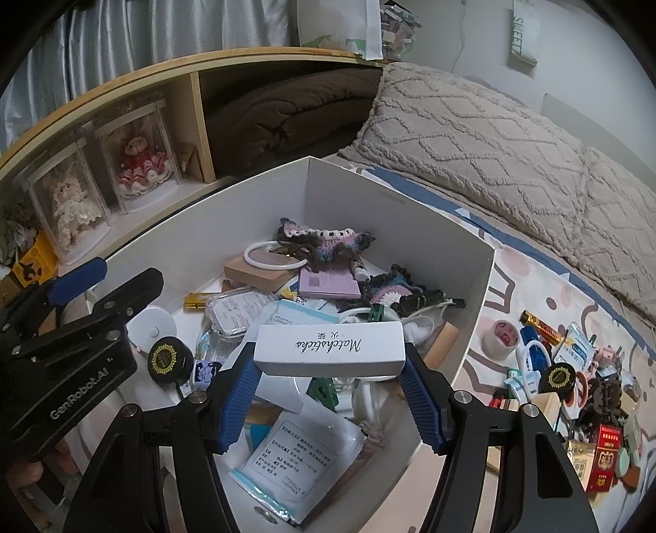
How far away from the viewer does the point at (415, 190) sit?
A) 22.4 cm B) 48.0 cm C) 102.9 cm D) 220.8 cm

B

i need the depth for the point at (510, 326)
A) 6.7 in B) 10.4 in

B

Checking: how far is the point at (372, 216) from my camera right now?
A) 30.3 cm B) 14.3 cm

A

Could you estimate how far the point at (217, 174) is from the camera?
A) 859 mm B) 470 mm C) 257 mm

B

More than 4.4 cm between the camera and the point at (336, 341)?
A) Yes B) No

A

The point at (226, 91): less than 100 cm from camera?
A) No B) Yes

B

